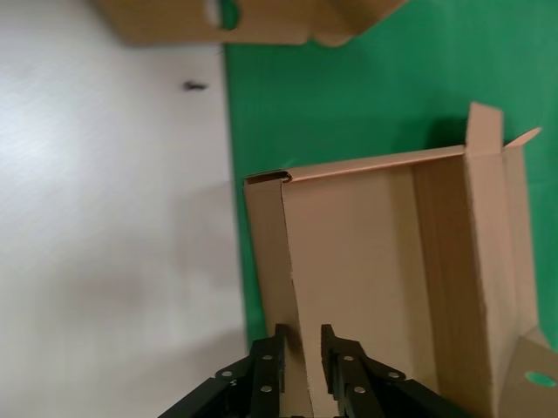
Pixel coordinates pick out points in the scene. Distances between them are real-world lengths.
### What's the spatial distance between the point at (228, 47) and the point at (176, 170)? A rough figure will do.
Close to 9 centimeters.

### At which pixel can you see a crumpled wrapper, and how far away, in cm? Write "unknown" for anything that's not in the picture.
unknown

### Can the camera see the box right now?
Yes.

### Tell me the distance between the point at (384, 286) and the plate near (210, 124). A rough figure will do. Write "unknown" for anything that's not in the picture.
unknown

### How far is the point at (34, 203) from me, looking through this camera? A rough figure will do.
It's about 17 centimeters away.

